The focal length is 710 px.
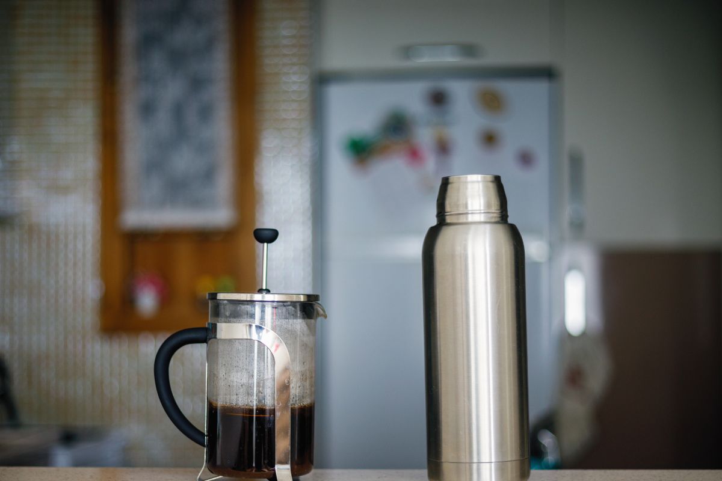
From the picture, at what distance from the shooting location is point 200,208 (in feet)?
8.29

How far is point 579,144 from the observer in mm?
2506

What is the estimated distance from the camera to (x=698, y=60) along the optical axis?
2518mm

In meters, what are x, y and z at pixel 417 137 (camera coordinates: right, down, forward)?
(0.20, -0.37, 2.53)

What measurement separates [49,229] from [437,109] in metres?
1.44

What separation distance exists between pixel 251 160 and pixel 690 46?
1.61 meters

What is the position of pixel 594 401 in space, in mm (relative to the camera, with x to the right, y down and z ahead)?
(795, 547, 2418)

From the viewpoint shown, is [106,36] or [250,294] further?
[106,36]

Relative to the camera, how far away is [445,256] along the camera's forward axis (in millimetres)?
595

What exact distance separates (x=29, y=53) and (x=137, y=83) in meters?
0.41

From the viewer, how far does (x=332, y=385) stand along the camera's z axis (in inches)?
98.1

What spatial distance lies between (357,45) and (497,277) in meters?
2.08

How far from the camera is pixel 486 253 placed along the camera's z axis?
23.1 inches

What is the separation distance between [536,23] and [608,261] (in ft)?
2.86

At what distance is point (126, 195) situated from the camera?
254cm

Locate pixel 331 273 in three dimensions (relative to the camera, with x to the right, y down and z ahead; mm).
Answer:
(-103, 118, 2504)

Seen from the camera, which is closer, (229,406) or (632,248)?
(229,406)

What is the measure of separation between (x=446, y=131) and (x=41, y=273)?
60.1 inches

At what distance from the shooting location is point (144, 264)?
2559 millimetres

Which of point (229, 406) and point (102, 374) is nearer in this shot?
point (229, 406)

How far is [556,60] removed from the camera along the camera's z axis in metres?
2.52
